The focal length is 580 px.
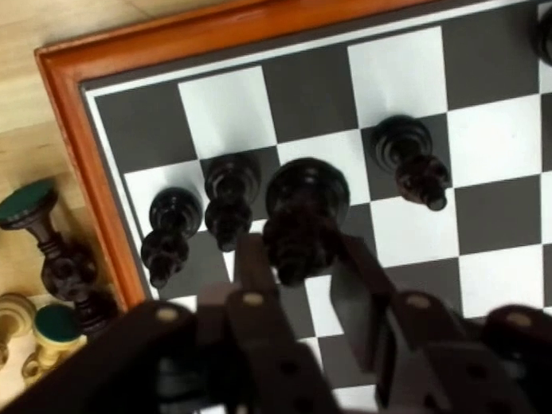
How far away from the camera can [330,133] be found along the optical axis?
0.941 feet

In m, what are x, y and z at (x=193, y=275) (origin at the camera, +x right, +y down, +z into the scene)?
(-0.046, 0.037, 0.317)

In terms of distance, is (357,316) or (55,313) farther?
(55,313)

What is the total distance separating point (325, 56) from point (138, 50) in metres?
0.087

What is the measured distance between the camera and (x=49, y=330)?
0.326 metres

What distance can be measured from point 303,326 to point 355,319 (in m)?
0.185

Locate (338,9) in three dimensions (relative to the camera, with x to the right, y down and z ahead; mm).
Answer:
(27, -88, 267)

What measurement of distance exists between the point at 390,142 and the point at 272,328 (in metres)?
0.177

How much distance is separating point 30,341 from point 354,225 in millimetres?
214

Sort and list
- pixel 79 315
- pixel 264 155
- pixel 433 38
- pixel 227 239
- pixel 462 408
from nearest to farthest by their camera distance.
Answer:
1. pixel 462 408
2. pixel 227 239
3. pixel 433 38
4. pixel 264 155
5. pixel 79 315

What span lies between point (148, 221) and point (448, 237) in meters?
0.154

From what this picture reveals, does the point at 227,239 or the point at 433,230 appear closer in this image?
the point at 227,239

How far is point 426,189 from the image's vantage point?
9.26 inches

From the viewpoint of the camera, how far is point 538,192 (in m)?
0.303

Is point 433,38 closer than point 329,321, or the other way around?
point 433,38

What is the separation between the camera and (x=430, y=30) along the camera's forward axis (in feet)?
0.879

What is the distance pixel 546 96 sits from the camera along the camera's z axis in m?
0.283

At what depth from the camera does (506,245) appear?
315 mm

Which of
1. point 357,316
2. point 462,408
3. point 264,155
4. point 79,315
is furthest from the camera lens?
point 79,315

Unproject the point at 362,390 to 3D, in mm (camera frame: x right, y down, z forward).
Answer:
(50, 109, 354)

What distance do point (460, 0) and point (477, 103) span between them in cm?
4.7

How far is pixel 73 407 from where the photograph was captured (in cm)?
8.8

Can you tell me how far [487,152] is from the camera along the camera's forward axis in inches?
11.53
